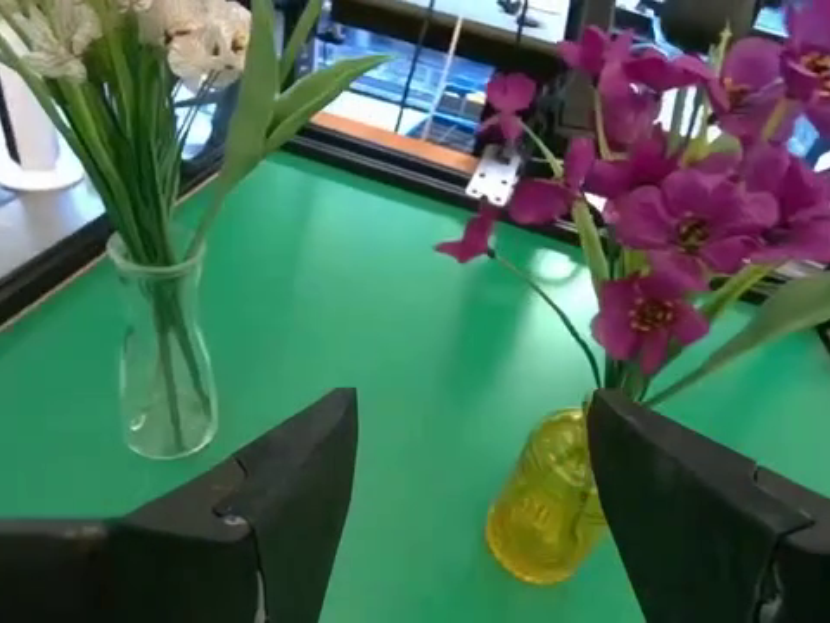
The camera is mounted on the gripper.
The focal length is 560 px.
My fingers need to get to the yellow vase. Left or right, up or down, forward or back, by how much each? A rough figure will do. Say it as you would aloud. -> Sixty-four millimetres to the right, then one hundred fifty-seven millimetres down, then one hundred fifty-three millimetres forward.
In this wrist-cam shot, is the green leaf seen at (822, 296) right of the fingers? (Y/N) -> Y.
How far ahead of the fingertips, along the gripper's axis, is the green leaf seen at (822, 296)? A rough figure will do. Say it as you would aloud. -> Ninety-seven millimetres.
